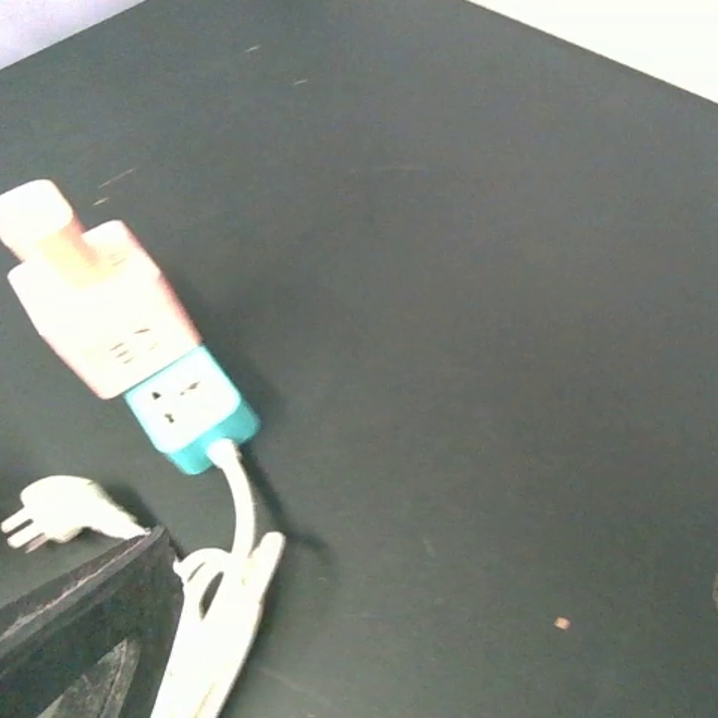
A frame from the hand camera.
The span of the teal strip from edge to edge is 5.0 centimetres.
The adapter appears at a camera distance of 28.1 centimetres.
The distance between the lens and the teal strip is 30.4 centimetres.
